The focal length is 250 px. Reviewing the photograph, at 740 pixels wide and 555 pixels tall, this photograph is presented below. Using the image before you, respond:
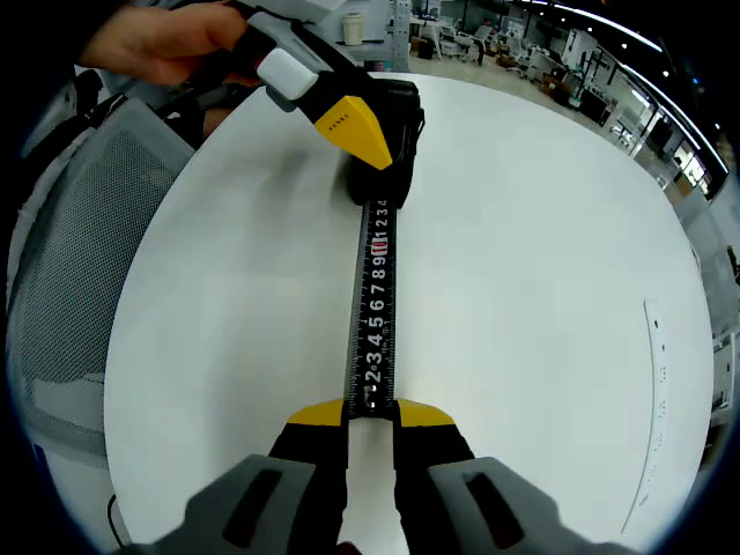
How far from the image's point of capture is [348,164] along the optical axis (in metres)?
0.207

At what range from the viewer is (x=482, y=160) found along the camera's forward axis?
217mm

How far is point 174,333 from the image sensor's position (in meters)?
0.141

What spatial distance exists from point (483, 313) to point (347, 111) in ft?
0.483

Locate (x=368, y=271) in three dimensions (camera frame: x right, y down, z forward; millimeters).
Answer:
(-4, -8, 142)

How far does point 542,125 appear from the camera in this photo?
28.3cm

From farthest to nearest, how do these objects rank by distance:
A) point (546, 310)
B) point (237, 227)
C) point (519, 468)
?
point (237, 227), point (546, 310), point (519, 468)

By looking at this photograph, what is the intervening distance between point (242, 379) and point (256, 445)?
44mm

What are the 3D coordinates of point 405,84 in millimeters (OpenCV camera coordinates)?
(20, -133, 123)

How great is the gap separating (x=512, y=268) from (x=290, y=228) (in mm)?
172

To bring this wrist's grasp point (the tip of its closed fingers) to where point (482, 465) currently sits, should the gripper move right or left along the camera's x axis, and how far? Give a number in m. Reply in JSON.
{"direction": "right", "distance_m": 0.027}

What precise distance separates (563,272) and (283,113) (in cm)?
38.2

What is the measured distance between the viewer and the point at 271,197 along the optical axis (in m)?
0.192

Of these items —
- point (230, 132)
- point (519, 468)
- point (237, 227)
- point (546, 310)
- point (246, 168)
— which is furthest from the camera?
point (230, 132)

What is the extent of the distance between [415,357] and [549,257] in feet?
0.475

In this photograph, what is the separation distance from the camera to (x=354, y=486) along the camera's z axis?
0.106 m

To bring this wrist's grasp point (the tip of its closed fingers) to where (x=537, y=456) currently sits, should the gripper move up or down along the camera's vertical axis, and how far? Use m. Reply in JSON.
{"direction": "down", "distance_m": 0.056}

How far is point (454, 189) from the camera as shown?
19.6 cm

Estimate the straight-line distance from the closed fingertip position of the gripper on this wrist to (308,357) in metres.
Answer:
0.050

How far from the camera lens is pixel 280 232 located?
0.176 m

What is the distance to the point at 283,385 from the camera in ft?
0.431

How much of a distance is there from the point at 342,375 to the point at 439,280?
0.087 m

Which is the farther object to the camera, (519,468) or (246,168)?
(246,168)

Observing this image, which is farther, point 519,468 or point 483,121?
point 483,121

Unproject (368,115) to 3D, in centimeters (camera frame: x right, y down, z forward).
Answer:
(-0.4, -9.1, 11.0)

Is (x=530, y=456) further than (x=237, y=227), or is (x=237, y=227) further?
(x=237, y=227)

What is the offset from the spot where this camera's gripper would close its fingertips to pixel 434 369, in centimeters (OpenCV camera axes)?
(3.1, -1.1, 1.1)
